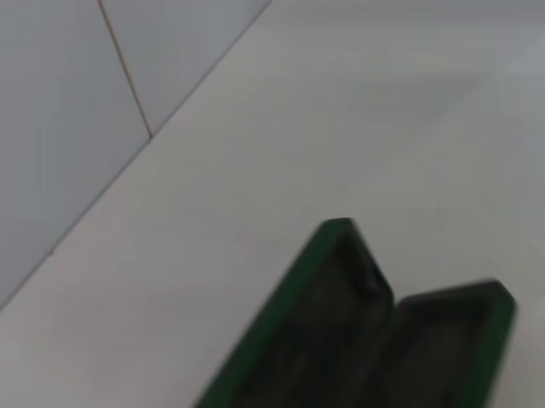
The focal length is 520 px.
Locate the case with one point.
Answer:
[375,331]

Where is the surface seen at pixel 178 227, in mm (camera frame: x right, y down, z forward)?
(-62, 15, 363)

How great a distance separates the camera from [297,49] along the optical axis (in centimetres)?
53.2

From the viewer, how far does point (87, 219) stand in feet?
1.252

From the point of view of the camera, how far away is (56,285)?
1.112 feet

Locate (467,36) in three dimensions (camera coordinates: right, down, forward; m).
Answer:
(0.192, -0.162, 0.500)

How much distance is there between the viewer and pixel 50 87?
341 mm

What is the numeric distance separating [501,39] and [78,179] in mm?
394

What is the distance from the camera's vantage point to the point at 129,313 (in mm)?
314

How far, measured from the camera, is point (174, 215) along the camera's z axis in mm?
372

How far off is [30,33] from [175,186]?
0.460 ft

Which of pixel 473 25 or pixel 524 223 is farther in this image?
pixel 473 25

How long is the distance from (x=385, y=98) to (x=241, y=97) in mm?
130

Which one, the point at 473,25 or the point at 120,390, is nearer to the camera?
the point at 120,390

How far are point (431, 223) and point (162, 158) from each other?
21.8 centimetres

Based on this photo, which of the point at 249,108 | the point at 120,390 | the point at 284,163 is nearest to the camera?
the point at 120,390

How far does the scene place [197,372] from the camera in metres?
0.277

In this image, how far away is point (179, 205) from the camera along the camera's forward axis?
380 millimetres
